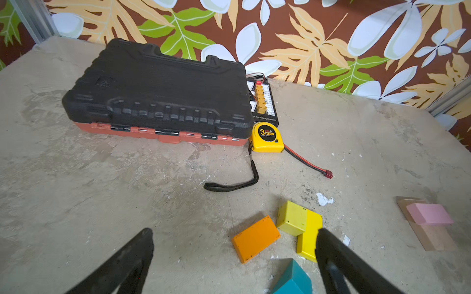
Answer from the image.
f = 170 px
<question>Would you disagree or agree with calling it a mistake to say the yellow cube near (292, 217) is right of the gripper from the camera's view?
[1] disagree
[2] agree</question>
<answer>[1] disagree</answer>
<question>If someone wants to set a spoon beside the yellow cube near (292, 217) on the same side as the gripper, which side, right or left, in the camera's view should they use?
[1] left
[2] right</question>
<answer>[1] left</answer>
